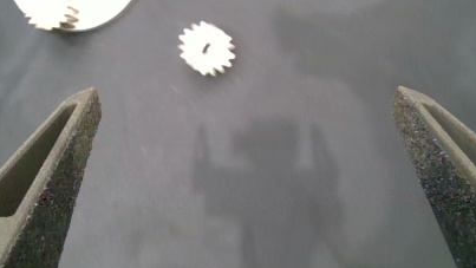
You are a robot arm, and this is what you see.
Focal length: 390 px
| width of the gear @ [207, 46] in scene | 0.050 metres |
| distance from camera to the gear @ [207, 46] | 0.336 metres |
